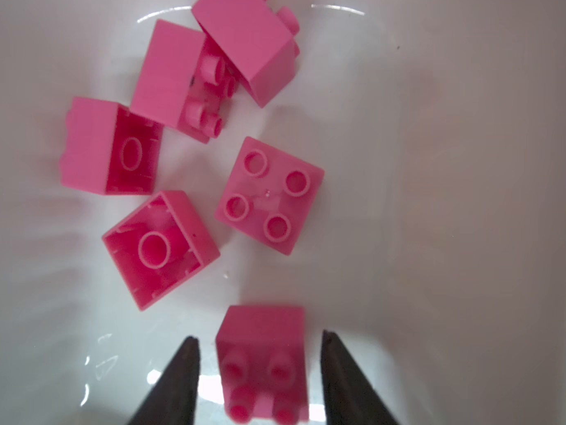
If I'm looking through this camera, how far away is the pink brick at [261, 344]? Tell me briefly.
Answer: That's 3.4 inches.
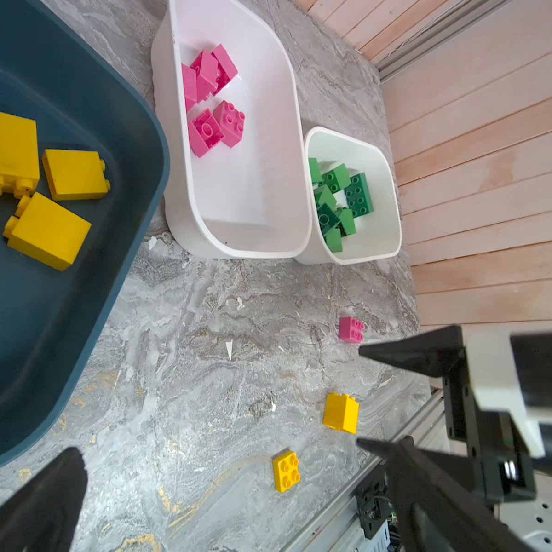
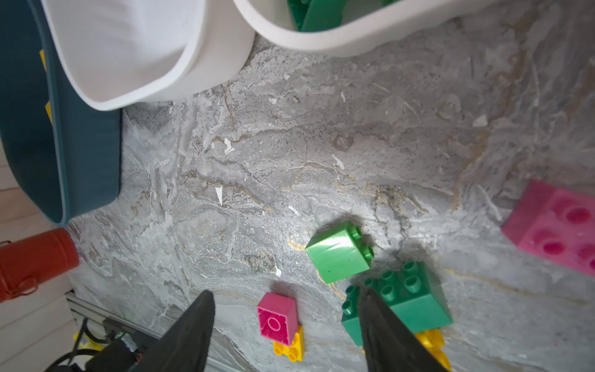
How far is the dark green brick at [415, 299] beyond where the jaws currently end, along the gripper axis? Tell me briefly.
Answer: Close to 0.6 inches.
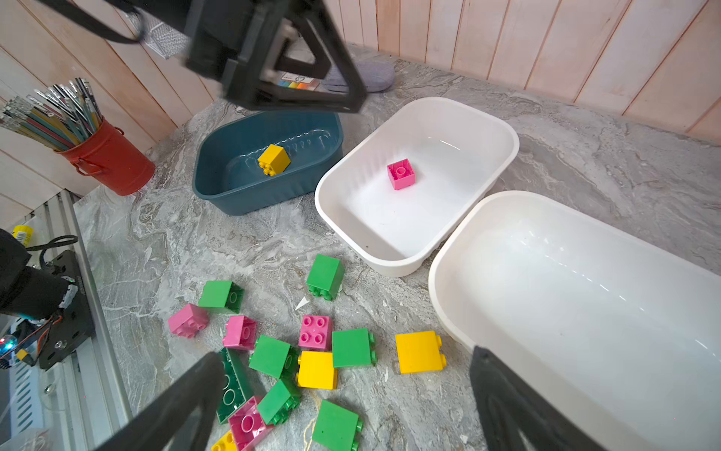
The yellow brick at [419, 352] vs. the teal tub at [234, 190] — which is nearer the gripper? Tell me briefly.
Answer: the yellow brick
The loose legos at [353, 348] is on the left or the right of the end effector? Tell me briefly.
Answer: For the loose legos at [353, 348], it's right.
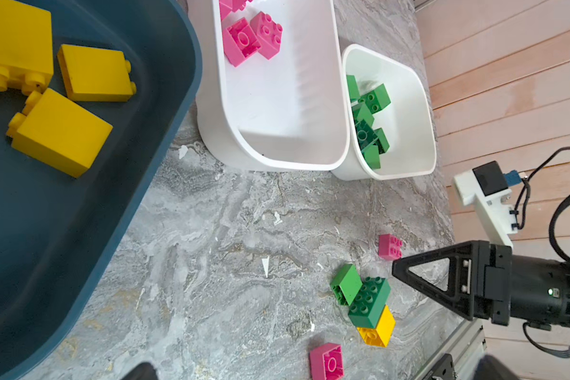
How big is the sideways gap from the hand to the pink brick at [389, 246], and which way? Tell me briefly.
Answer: Close to 4.6 inches to the right.
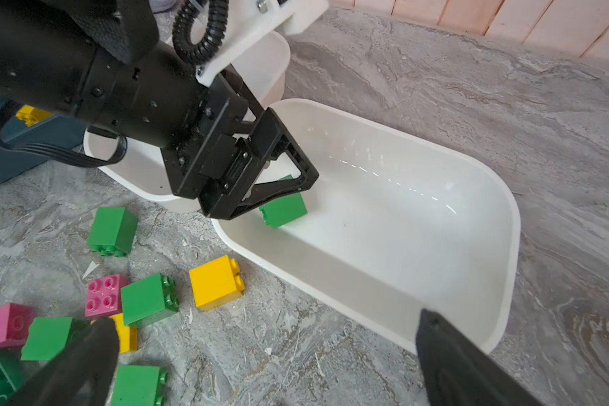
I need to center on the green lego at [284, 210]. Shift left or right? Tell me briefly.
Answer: Right, no doubt.
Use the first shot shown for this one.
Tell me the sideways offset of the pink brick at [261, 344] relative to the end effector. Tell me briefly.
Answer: Something like 0.1 inches to the right.
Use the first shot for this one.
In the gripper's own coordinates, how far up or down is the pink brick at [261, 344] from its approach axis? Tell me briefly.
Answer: 0.4 inches up.
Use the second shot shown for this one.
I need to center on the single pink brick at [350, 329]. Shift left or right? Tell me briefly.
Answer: Right, no doubt.
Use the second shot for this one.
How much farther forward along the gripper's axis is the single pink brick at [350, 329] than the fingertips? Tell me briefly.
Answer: It's 12.7 inches.
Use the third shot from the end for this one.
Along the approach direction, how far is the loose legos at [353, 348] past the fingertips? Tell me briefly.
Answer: The loose legos at [353, 348] is 4.3 inches ahead.
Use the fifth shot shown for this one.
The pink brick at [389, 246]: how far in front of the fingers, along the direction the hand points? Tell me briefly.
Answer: Roughly 13.1 inches ahead of the tips.
